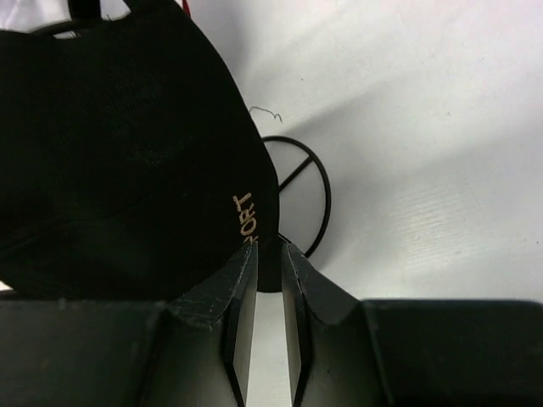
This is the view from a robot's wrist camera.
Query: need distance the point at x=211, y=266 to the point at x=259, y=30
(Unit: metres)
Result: 0.316 m.
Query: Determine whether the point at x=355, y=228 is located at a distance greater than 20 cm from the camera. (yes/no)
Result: Yes.
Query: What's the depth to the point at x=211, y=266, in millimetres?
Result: 173 mm.
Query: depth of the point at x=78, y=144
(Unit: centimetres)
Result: 12.7 cm.
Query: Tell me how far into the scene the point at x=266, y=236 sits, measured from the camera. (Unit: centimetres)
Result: 18.9 cm.
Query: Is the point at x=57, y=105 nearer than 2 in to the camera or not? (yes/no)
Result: No.
